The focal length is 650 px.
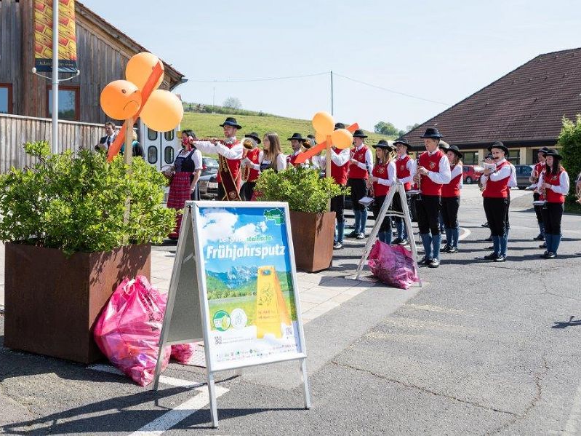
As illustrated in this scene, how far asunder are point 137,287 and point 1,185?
1.37 meters

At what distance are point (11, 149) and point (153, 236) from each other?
16137 mm

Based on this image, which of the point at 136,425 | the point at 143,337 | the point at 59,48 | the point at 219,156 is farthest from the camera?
the point at 59,48

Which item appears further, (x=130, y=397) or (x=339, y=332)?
(x=339, y=332)

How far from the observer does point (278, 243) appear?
15.7 ft

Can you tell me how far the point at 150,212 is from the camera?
5536 millimetres

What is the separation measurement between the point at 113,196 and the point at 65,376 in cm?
142

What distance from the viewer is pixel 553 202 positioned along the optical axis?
12.0 metres

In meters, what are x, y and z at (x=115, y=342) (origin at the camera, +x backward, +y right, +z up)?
(-4.96, -1.33, -0.94)

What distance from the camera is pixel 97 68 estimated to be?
2270 centimetres

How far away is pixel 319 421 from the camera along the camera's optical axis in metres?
4.24

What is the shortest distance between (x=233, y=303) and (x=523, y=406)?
2142 millimetres

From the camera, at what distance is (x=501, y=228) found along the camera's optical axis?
11.3 m

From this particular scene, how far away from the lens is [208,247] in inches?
174

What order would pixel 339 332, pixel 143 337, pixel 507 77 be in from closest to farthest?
pixel 143 337
pixel 339 332
pixel 507 77

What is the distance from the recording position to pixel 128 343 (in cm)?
495

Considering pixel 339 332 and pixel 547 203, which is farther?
pixel 547 203

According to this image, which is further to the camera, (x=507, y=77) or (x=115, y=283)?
(x=507, y=77)

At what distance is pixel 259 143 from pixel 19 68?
12271 mm

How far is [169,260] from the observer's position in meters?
9.90

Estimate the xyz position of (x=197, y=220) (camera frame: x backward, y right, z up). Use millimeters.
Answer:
(-4389, -624, -15)

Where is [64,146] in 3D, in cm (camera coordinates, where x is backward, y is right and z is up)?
(-2043, -705, 222)

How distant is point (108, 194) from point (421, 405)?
9.36 ft
